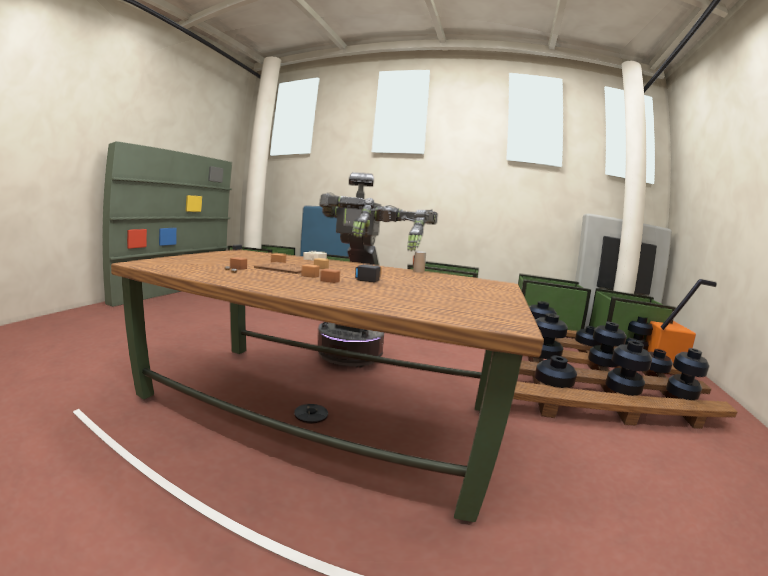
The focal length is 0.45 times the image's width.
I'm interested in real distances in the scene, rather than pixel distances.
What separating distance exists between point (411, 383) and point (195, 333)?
197.0cm

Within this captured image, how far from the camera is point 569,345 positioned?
2973 millimetres

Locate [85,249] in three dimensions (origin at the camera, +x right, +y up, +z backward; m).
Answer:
(-3.476, 0.448, -2.992)

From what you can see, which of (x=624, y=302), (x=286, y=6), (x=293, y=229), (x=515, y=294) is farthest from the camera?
(x=293, y=229)

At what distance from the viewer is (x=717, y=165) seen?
2377 mm

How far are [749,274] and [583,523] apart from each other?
286.7 cm

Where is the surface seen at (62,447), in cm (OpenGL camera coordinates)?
(-153.2, -76.0, -102.6)

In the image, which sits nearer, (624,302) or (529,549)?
(529,549)

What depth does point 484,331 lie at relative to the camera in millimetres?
931

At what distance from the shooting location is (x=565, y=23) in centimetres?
301.3

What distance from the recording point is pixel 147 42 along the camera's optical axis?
299.3cm

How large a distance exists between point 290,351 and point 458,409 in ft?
4.648

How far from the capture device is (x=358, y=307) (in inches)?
41.87

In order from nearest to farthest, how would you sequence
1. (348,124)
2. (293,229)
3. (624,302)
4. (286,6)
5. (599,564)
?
(599,564) → (624,302) → (286,6) → (348,124) → (293,229)

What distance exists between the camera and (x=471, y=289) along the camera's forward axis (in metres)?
1.567

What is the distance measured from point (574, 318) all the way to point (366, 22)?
15.096ft

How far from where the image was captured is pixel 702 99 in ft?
8.031

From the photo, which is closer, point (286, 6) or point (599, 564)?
point (599, 564)

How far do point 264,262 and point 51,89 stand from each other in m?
3.470

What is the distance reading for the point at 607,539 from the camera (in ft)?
2.990

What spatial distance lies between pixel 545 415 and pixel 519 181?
334.3 cm

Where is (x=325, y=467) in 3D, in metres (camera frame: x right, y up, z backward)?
(-0.260, -0.799, -1.396)

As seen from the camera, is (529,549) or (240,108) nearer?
(529,549)
